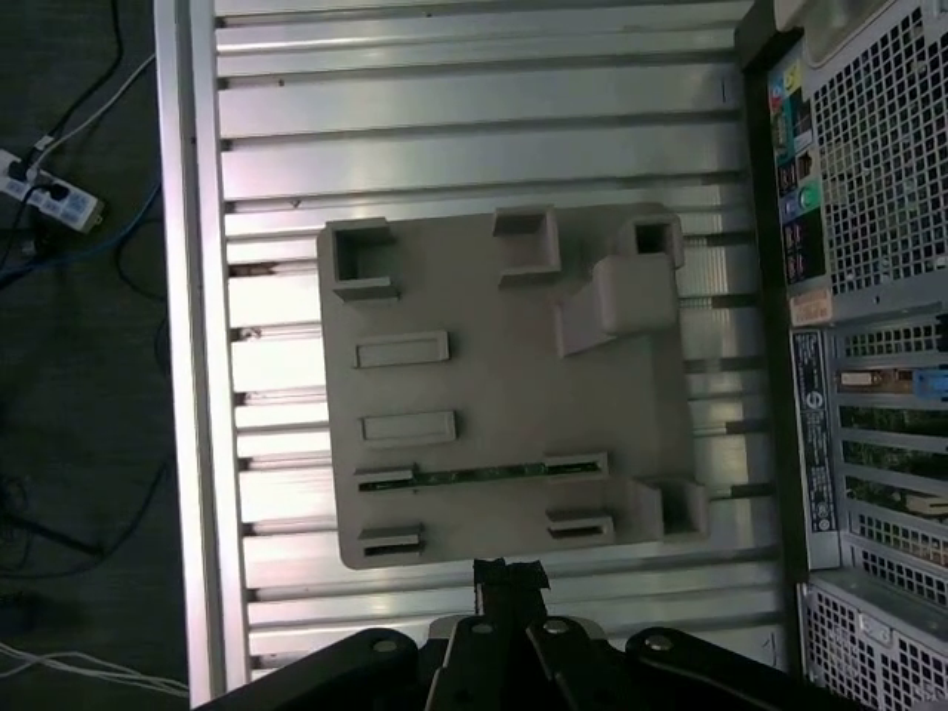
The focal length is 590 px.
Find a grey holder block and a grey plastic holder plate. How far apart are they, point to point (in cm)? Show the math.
Grey holder block: at (360, 245), depth ≈ 35.3 cm
Grey plastic holder plate: at (449, 381), depth ≈ 35.2 cm
Offset across the image ≈ 9.8 cm
Depth offset = 35.3 - 35.2 = 0.1 cm
Distance = √(offset across the image² + depth offset²) = √(9.8² + 0.1²) = 9.8 cm
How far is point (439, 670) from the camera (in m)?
0.097
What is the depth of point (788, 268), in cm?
34.6
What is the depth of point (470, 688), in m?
0.090
